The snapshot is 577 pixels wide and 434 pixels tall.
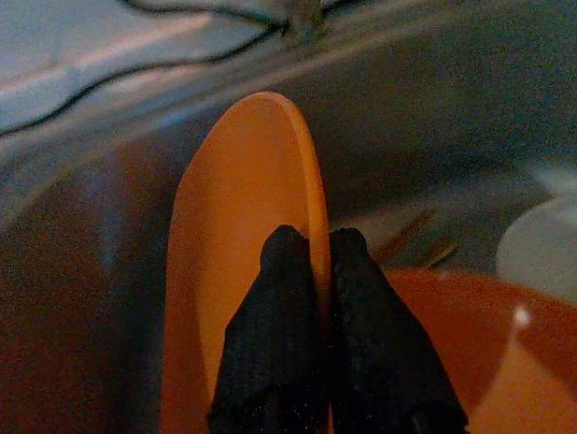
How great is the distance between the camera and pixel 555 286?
25.3cm

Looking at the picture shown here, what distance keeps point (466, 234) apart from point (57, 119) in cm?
37.3

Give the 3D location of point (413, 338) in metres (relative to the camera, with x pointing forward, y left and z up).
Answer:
(0.061, -0.020, -0.020)

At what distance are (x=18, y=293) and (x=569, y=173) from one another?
0.413m

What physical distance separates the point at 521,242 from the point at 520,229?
0.014m

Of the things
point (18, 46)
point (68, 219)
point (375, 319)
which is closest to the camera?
point (375, 319)

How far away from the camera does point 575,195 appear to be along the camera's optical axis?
1.037 feet

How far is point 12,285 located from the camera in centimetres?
20.2

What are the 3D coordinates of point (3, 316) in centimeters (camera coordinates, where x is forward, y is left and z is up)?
(19.0, 14.5, -5.1)

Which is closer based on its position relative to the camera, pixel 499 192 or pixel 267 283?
pixel 267 283

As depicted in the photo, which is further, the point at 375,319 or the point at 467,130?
the point at 467,130

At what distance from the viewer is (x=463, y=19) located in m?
0.277

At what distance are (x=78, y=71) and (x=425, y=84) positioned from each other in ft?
0.953

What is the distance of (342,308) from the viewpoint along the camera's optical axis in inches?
2.69

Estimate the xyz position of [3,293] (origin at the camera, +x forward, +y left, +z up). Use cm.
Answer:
(19.6, 14.9, -4.0)

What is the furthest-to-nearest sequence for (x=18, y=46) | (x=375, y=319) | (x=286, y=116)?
(x=18, y=46), (x=286, y=116), (x=375, y=319)

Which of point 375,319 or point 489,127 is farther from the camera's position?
point 489,127

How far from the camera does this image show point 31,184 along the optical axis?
0.819ft

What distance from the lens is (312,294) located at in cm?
7.2

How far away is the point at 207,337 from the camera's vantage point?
194mm

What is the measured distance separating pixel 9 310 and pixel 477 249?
331mm

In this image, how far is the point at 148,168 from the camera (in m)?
0.272

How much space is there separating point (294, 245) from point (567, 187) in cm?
34.1
